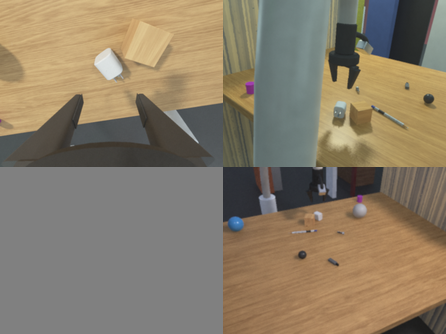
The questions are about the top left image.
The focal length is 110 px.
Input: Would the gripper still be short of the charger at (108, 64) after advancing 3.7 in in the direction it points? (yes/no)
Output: no
